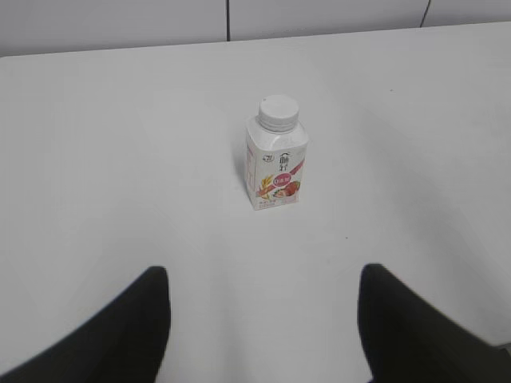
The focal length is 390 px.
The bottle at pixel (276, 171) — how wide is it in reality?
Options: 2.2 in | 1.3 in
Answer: 2.2 in
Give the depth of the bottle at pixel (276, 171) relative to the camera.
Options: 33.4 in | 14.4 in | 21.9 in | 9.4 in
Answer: 14.4 in
